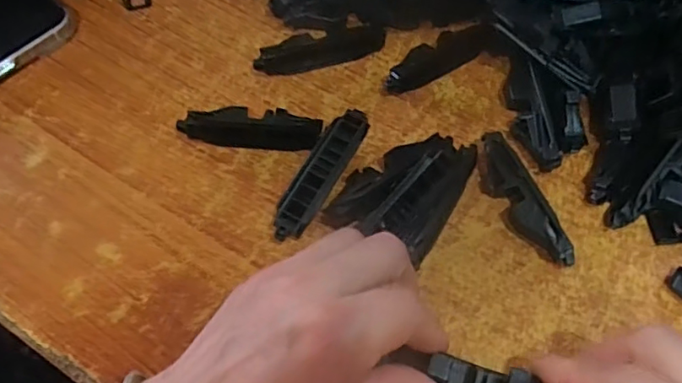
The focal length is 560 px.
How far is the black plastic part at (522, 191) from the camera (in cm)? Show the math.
Opposite edges: (481, 136), (569, 266)
Real size ≈ 8.4 cm
Size in the image = √((569 − 481)² + (266 − 136)²) = 157 px
Depth = focal length × real size ÷ size in the image = 560 × 8.4 ÷ 157 = 30.0 cm
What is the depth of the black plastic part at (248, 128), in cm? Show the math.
Opposite edges: (176, 122), (321, 132)
Real size ≈ 8.2 cm
Size in the image = √((321 − 176)² + (132 − 122)²) = 145 px
Depth = focal length × real size ÷ size in the image = 560 × 8.2 ÷ 145 = 31.7 cm
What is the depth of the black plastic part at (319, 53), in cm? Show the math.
Opposite edges: (252, 63), (385, 36)
Real size ≈ 8.4 cm
Size in the image = √((385 − 252)² + (63 − 36)²) = 136 px
Depth = focal length × real size ÷ size in the image = 560 × 8.4 ÷ 136 = 34.6 cm
